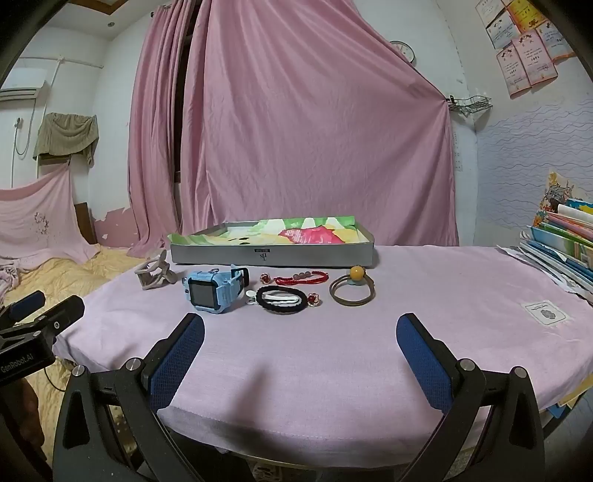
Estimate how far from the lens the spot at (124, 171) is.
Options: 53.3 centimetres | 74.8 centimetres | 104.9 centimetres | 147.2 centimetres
147.2 centimetres
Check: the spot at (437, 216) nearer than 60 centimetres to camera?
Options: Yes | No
No
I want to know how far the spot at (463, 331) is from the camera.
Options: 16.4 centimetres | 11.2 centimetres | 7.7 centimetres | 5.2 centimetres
16.4 centimetres
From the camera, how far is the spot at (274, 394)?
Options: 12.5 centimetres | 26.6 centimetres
12.5 centimetres
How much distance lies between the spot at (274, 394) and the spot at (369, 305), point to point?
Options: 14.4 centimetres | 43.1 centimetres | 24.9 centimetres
14.4 centimetres
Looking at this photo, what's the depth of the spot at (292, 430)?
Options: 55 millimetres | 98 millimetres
98 millimetres
